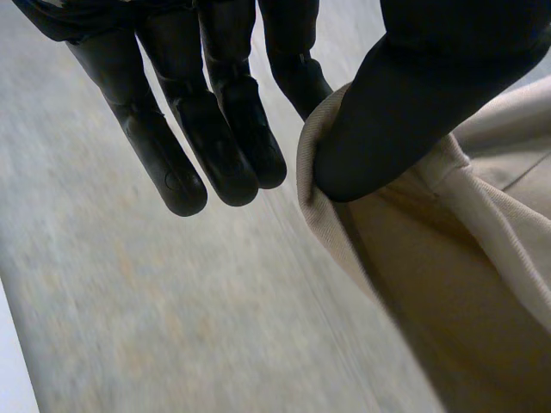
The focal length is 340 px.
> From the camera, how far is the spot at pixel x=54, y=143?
About 0.736 metres.
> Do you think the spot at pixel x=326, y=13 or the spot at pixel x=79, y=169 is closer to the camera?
The spot at pixel x=79, y=169.
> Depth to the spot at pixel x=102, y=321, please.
About 0.669 metres.
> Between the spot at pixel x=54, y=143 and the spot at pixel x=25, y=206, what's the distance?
About 0.148 metres.
